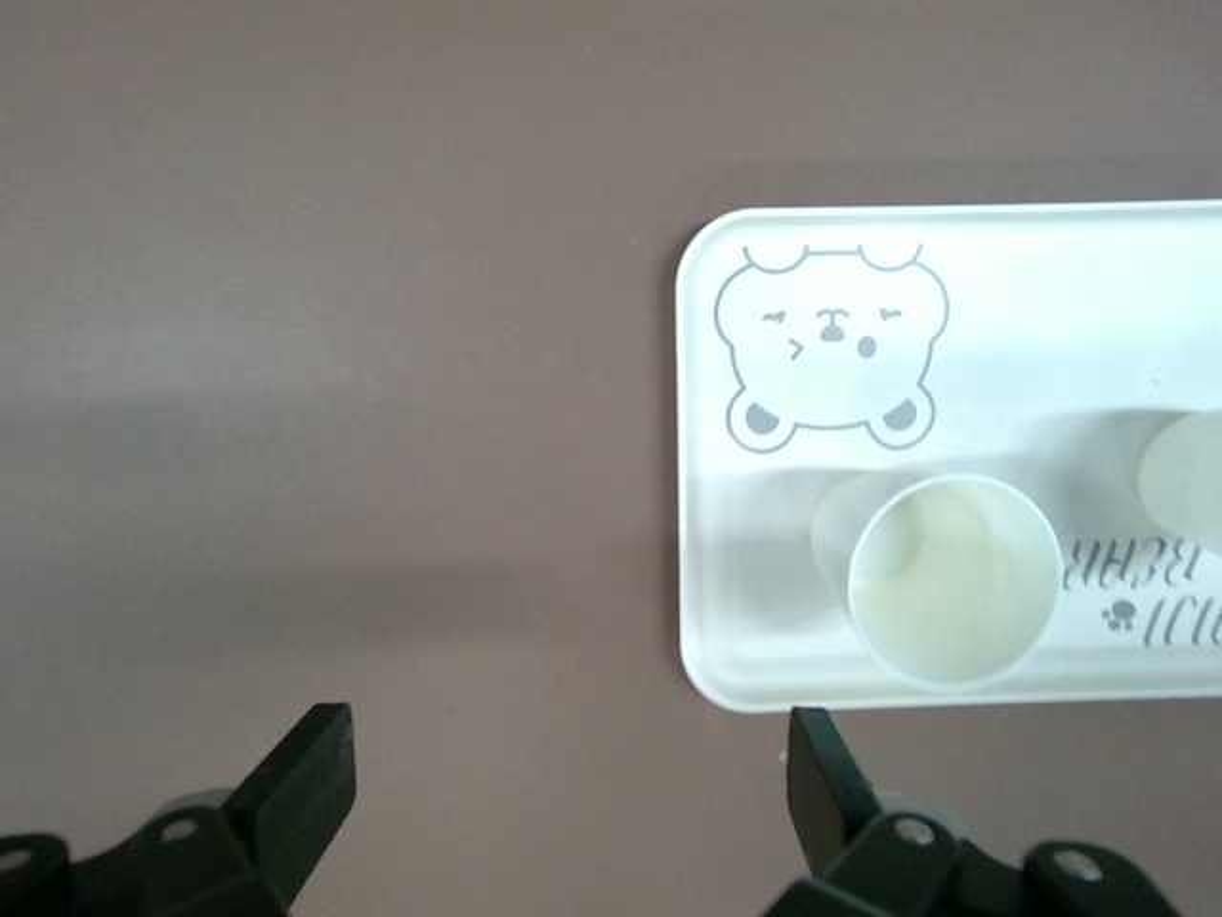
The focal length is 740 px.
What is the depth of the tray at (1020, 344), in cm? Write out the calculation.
Physical size ≈ 21.2 cm
Edge pixels: (679, 461), (1141, 453)
Apparent size = √((1141 − 679)² + (461 − 453)²) = 462 px
Depth = focal length × physical size ÷ apparent size = 740 × 21.2 ÷ 462 = 34.0 cm
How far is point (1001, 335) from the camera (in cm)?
32.7
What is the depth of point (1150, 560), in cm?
34.2
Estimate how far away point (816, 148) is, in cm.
31.8
